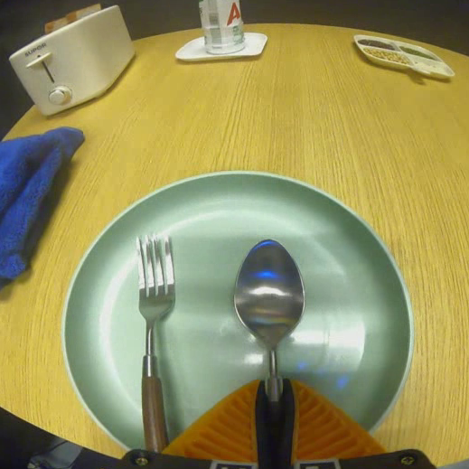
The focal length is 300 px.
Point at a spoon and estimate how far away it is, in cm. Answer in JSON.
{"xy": [268, 285], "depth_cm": 15.0}
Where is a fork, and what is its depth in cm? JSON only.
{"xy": [156, 264], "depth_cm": 17.0}
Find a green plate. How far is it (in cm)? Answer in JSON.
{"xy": [220, 210], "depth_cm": 18.1}
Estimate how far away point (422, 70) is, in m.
0.271
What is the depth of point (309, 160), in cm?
22.1
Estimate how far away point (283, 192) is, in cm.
17.1
